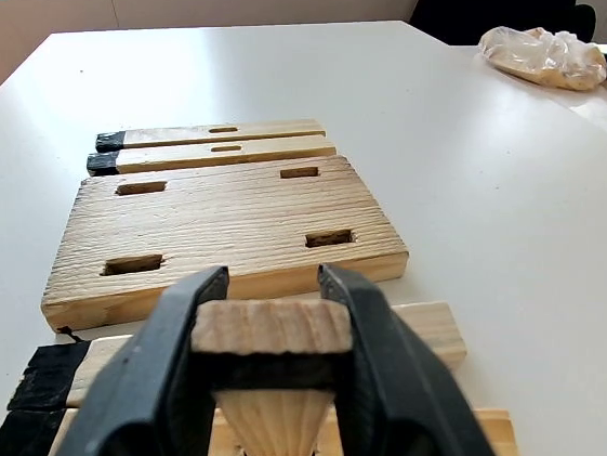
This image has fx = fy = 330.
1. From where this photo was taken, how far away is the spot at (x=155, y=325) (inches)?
Estimated at 2.5 inches.
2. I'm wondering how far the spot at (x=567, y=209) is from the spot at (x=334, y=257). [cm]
Roughly 23.2 centimeters.
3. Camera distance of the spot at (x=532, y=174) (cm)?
That's 33.7 centimeters.
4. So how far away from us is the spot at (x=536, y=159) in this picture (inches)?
Around 14.1 inches.
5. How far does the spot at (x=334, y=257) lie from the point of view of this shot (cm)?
I'd estimate 19.9 centimeters.
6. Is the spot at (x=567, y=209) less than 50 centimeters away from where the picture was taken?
yes
